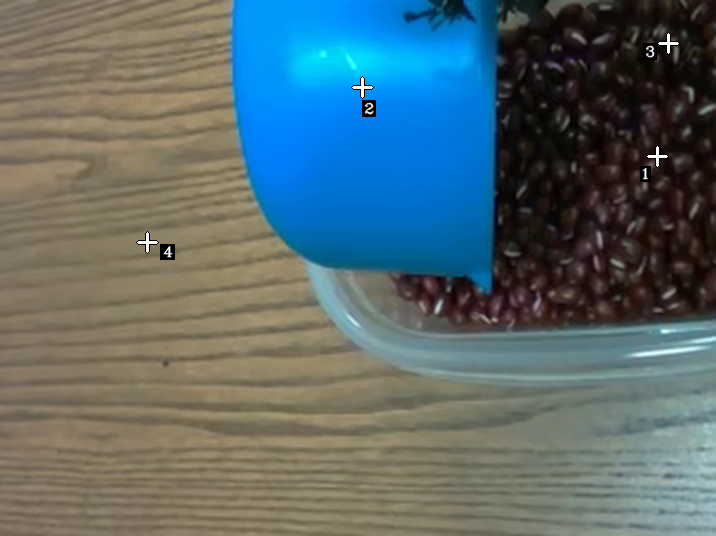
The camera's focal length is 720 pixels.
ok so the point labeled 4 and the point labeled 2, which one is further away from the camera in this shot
The point labeled 4 is further.

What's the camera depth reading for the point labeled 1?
Its depth is about 187 mm.

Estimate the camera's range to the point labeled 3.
I'd say 184 mm.

